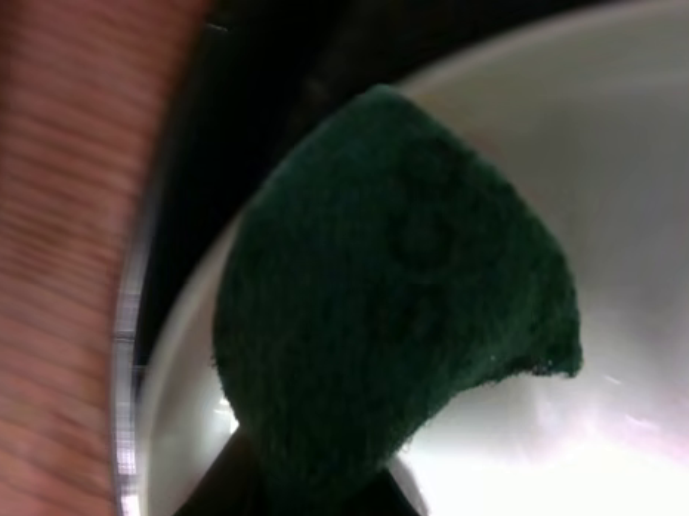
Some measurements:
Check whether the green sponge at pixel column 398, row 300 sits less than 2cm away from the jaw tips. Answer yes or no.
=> No
